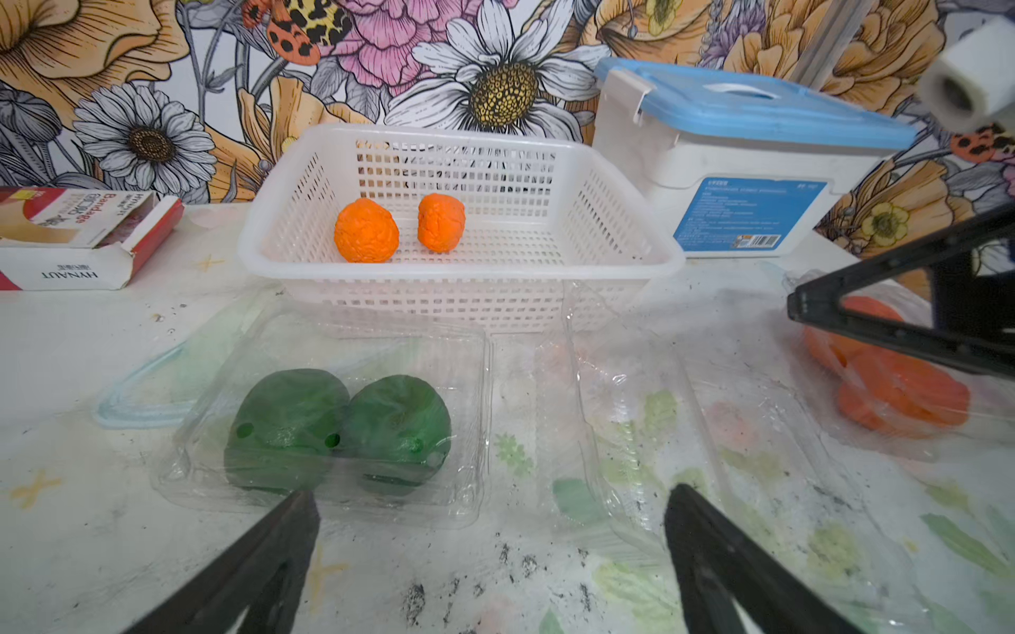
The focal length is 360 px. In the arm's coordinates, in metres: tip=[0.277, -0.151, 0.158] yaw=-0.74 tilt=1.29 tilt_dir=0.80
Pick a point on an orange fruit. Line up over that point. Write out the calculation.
Orange fruit: pixel (365, 225)
Spot straight below the gripper: (466, 614)
Gap right in the image ≈ -0.122 m
Gap up in the image ≈ 0.282 m
Image right, in the arm's axes = (cos(yaw), sin(yaw)) = (cos(-0.74), sin(-0.74)) = (0.738, -0.674)
Image up, in the arm's axes = (-sin(yaw), cos(yaw)) = (0.674, 0.738)
Move = gap right × image right + gap up × image up = -0.122 × (0.738, -0.674) + 0.282 × (0.674, 0.738) = (0.100, 0.290) m
New position = tip + move = (0.277, -0.151) + (0.100, 0.290) = (0.377, 0.139) m
Distance to move = √(0.100² + 0.290²) = 0.307 m
Lined up already (within 0.02 m)? 0.307 ≥ 0.02, so no
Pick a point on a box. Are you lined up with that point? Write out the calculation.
Box: pixel (79, 239)
Spot straight below the gripper: (466, 614)
Gap right in the image ≈ -0.364 m
Gap up in the image ≈ 0.237 m
Image right, in the arm's axes = (cos(yaw), sin(yaw)) = (cos(-0.74), sin(-0.74)) = (0.738, -0.674)
Image up, in the arm's axes = (-sin(yaw), cos(yaw)) = (0.674, 0.738)
Move = gap right × image right + gap up × image up = -0.364 × (0.738, -0.674) + 0.237 × (0.674, 0.738) = (-0.109, 0.420) m
New position = tip + move = (0.277, -0.151) + (-0.109, 0.420) = (0.168, 0.269) m
Distance to move = √((-0.109)² + 0.420²) = 0.434 m
Lined up (within 0.02 m)? 0.434 ≥ 0.02, so no
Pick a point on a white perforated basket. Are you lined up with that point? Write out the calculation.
White perforated basket: pixel (558, 221)
Spot straight below the gripper: (466, 614)
Gap right in the image ≈ 0.103 m
Gap up in the image ≈ 0.404 m
Image right, in the arm's axes = (cos(yaw), sin(yaw)) = (cos(-0.74), sin(-0.74)) = (0.738, -0.674)
Image up, in the arm's axes = (-sin(yaw), cos(yaw)) = (0.674, 0.738)
Move = gap right × image right + gap up × image up = 0.103 × (0.738, -0.674) + 0.404 × (0.674, 0.738) = (0.348, 0.229) m
New position = tip + move = (0.277, -0.151) + (0.348, 0.229) = (0.625, 0.078) m
Distance to move = √(0.348² + 0.229²) = 0.417 m
Lined up (within 0.02 m)? 0.417 ≥ 0.02, so no
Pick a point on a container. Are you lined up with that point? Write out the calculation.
Container: pixel (741, 152)
Spot straight below the gripper: (466, 614)
Gap right in the image ≈ 0.270 m
Gap up in the image ≈ 0.354 m
Image right, in the arm's axes = (cos(yaw), sin(yaw)) = (cos(-0.74), sin(-0.74)) = (0.738, -0.674)
Image up, in the arm's axes = (-sin(yaw), cos(yaw)) = (0.674, 0.738)
Move = gap right × image right + gap up × image up = 0.270 × (0.738, -0.674) + 0.354 × (0.674, 0.738) = (0.438, 0.079) m
New position = tip + move = (0.277, -0.151) + (0.438, 0.079) = (0.715, -0.072) m
Distance to move = √(0.438² + 0.079²) = 0.445 m
Lined up (within 0.02 m)? 0.445 ≥ 0.02, so no
